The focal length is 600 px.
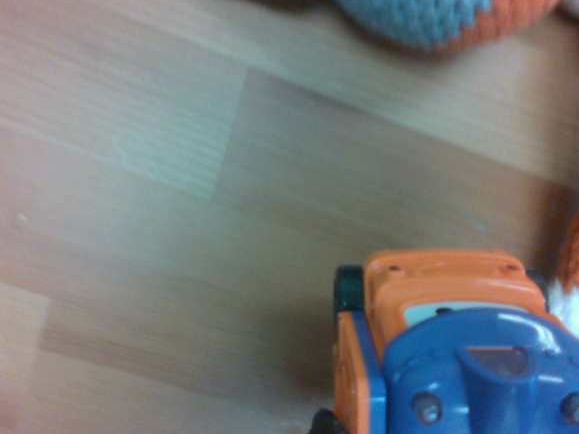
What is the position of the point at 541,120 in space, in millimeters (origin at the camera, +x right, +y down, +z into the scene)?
(87, -33, 210)

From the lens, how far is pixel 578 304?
0.660 ft

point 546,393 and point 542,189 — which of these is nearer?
point 546,393

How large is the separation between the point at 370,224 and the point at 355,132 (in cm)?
3.2

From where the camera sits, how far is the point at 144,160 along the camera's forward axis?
0.643ft

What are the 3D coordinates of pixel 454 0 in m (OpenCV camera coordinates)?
(0.041, -0.055, 0.153)

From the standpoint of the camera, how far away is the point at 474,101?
0.679 feet

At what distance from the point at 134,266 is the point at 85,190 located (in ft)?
0.095

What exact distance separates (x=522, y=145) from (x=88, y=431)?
0.568ft

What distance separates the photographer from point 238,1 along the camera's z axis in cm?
19.5

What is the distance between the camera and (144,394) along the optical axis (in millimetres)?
200

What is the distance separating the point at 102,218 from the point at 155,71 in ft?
0.165

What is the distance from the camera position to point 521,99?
0.209 meters

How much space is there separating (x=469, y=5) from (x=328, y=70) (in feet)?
0.190

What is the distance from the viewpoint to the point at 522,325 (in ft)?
0.359

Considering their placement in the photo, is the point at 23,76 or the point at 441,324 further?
the point at 23,76

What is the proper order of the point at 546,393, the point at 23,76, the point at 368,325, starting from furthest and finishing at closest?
1. the point at 23,76
2. the point at 368,325
3. the point at 546,393

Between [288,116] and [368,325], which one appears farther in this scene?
[288,116]

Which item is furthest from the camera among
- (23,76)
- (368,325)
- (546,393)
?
(23,76)

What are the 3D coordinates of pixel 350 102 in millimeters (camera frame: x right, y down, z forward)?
(20, -38, 202)

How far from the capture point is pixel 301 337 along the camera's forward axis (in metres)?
0.204

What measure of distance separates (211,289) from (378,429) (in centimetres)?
10.3

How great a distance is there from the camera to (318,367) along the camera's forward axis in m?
0.205
